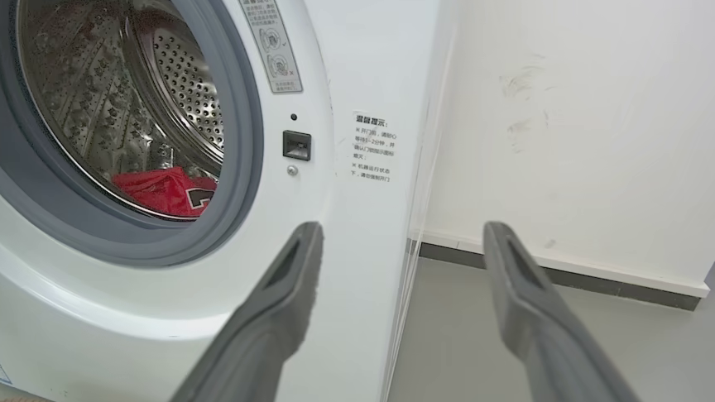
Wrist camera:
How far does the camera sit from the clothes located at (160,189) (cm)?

59.3

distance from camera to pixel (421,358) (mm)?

753

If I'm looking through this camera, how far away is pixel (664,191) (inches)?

31.8

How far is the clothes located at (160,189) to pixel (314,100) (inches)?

14.7

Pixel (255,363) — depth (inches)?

2.9

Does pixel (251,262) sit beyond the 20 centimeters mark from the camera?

Yep

